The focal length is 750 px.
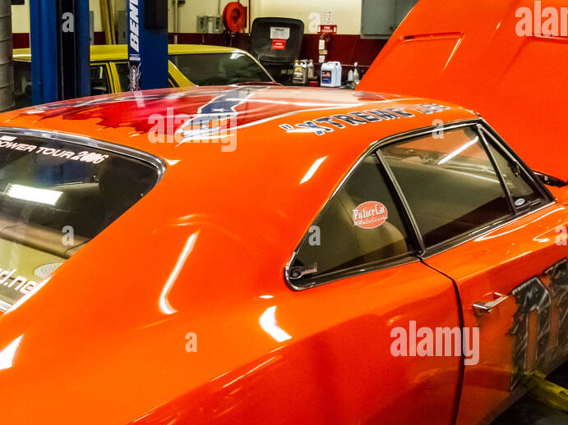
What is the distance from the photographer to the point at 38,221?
1.98 meters

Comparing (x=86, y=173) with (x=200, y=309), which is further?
(x=86, y=173)

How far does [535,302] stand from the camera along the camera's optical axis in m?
2.48

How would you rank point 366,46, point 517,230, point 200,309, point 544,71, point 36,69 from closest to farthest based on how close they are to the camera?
point 200,309
point 517,230
point 544,71
point 36,69
point 366,46

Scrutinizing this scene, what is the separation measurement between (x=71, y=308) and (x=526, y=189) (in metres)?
1.91

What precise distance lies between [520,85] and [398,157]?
92cm

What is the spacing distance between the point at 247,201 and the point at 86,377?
1.92 feet

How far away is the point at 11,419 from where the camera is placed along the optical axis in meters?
1.25

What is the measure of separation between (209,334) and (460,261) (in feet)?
3.15

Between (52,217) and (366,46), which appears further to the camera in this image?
(366,46)

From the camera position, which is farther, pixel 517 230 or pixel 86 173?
pixel 517 230

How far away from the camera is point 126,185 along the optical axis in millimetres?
1835

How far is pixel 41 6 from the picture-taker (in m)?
4.32

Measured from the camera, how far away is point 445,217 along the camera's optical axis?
8.60 ft

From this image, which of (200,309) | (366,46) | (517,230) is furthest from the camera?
(366,46)

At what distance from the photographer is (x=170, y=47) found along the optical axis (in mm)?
7356

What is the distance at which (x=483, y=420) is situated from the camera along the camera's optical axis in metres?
2.38

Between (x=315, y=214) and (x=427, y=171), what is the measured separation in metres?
1.38

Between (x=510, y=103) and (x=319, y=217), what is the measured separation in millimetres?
2015

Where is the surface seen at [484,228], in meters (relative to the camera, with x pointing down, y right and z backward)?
(0.05, 0.63, -2.50)

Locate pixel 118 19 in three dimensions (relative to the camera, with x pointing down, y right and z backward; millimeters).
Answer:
(-3397, -2890, -12784)

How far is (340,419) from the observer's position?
1.70m

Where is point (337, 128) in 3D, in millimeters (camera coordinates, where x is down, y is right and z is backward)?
(-235, 146, -2109)
